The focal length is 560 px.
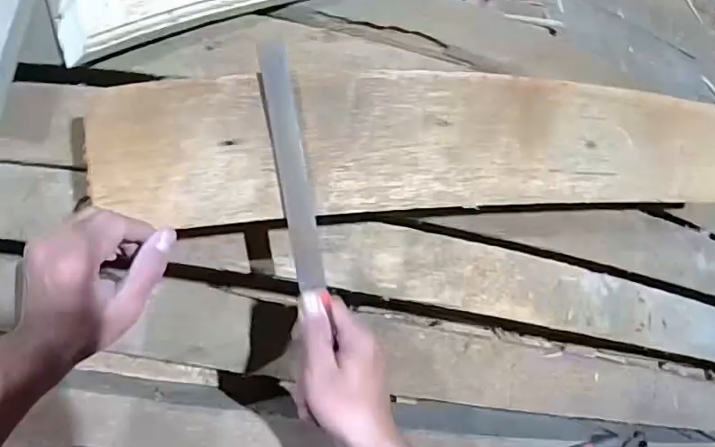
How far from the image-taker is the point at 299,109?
41.7cm

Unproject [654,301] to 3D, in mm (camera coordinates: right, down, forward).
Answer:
(365, 78, 604)

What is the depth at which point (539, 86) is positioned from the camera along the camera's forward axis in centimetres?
48.5

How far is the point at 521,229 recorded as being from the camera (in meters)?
0.55

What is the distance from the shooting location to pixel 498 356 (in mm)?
549

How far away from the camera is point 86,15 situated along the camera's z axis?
40.5cm

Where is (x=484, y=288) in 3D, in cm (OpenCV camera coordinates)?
(12.6, 6.1, 54.0)

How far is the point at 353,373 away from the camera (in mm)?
377

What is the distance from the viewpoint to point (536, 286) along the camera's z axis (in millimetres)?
557

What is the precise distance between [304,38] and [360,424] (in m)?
0.34

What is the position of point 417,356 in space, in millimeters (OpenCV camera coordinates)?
(59, 126, 522)

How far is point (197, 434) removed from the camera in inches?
18.09

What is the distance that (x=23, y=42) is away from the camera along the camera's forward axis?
0.41 m
